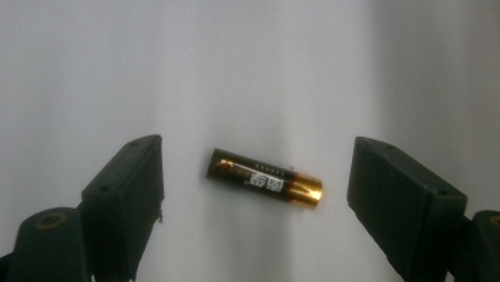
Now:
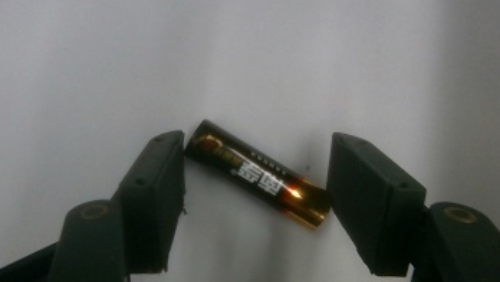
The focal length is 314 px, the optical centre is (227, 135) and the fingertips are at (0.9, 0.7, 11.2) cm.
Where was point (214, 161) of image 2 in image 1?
[231, 178]
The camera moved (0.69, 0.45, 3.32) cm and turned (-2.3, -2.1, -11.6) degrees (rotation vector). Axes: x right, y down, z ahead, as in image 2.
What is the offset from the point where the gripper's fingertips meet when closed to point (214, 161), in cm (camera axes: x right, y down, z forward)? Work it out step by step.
In image 1: (231, 178)
Lens distortion: small
Without the rotation = (231, 178) rotated by (2.3, 2.1, 11.6) degrees = (235, 166)
Disparity in x = 235 − 214 = 21 px
Pixels from centre = 235 − 227 = 8 px
Depth = (focal length × move right − pixels from centre × move ahead) / disparity = (314 × 0.69 − 8 × 3.32) / 21 = (216.66 − 26.56) / 21 = 190.1 / 21 = 9.1 cm
Right of the camera = (x − centre x) × depth / focal length = (214 − 227) × 9.1 / 314 = -0.4 cm
Down from the camera = (y − centre y) × depth / focal length = (161 − 135) × 9.1 / 314 = 0.8 cm
From the fingertips = (right, down, depth) − fingertips = (-0.4, 0.8, 9.1) − (0.9, 0.7, 11.2) = (-1.3, 0.1, -2.1) cm
Between the fingers? yes
